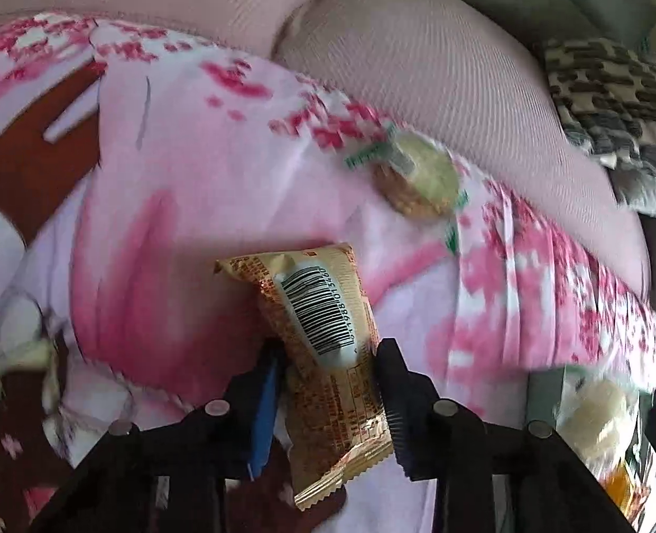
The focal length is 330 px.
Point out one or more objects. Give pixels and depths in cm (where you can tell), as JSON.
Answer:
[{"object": "golden snack packet", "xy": [318, 302], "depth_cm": 11.0}, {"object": "clear green-ended wrapper", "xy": [418, 171]}, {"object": "pink flowered cloth", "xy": [202, 176], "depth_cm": 14.0}]

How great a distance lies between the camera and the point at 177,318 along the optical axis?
0.387ft

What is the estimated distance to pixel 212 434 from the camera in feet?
0.229

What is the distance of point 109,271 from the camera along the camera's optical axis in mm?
110

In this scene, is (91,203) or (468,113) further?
(468,113)

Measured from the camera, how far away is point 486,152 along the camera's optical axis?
255 mm

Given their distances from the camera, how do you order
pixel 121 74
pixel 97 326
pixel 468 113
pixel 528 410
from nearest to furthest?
pixel 97 326 → pixel 121 74 → pixel 528 410 → pixel 468 113

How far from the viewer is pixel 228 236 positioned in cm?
13.7

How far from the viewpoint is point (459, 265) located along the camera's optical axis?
7.28 inches

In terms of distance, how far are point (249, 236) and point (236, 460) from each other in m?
0.098

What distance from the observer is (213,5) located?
21.6cm

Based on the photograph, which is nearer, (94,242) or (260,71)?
(94,242)

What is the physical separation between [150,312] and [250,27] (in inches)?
10.65

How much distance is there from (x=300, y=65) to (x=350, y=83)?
0.046 meters

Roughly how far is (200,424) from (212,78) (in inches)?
7.19

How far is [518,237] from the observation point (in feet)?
0.732

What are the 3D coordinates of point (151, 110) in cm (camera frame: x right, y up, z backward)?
(-9.3, 8.3, -13.9)

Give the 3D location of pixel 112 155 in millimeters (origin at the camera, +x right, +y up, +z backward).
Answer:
(-102, 53, -123)
